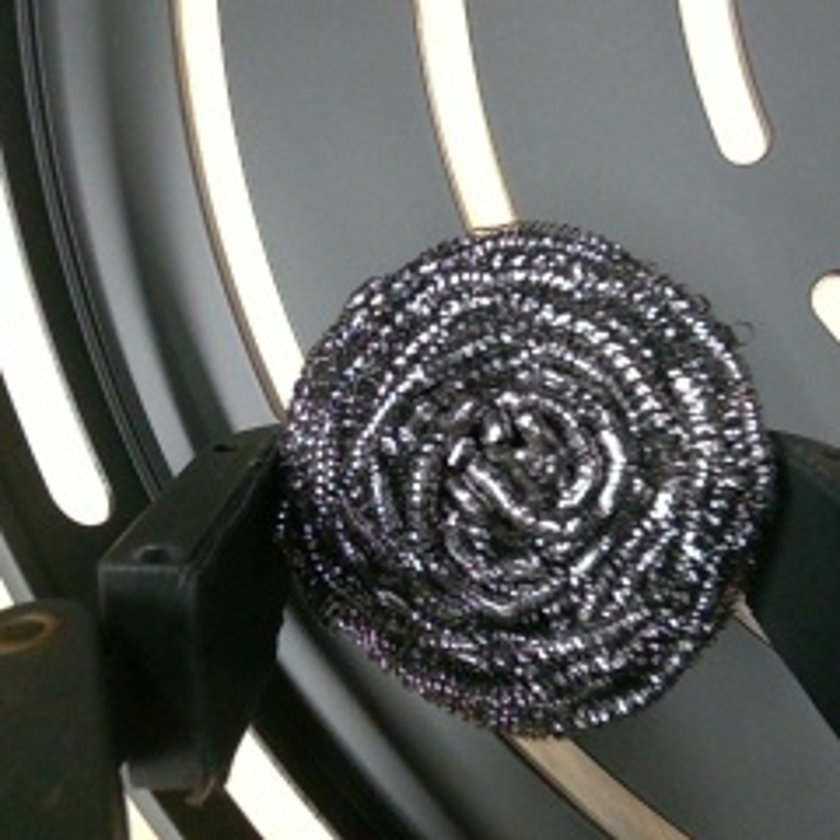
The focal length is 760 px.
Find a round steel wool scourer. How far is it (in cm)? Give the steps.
Location: (530, 456)
Endpoints: (324, 339), (729, 608)
Span in the image = √((729 − 324)² + (608 − 339)²) = 486 px
Real span ≈ 4.8 cm
Distance from the camera = focal length × real span ÷ span in the image = 760 × 4.8 ÷ 486 = 7.5 cm
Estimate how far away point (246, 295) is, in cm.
12.5
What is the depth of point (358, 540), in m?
0.074
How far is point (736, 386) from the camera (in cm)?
7.3
